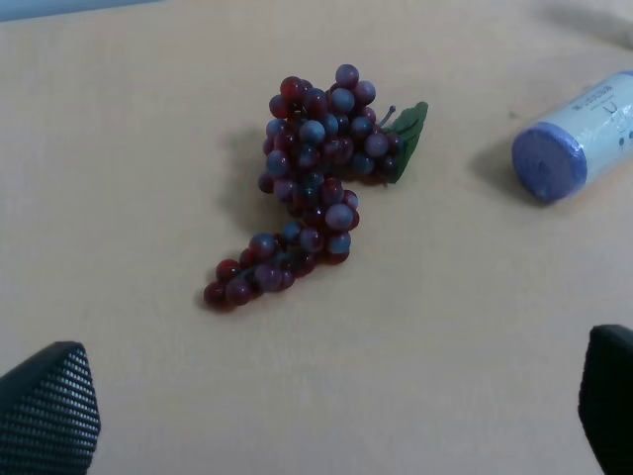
pointing line of jaws within 2 cm of the grapes at 312,189
(Y/N)
N

Compute the distance along the gripper's forward axis from the finger tips to the grapes at 312,189. Measure in centimetres.
Around 25 cm forward.

